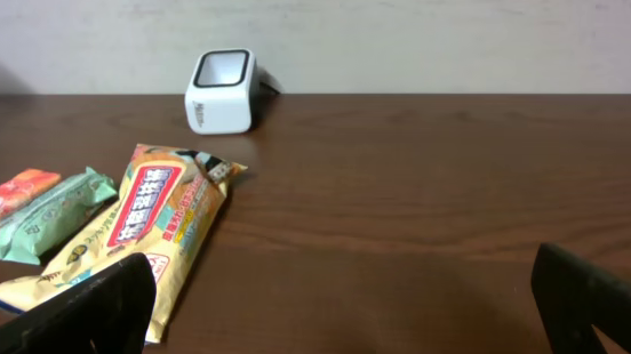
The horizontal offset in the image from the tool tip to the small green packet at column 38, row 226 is 10.3 inches to the left.
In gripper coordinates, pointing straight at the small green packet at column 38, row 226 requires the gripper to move down.
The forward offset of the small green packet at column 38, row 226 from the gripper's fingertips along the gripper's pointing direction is 7.5 inches.
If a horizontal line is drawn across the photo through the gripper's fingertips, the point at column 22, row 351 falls below it.
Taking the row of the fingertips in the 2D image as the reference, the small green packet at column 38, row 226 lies above it.
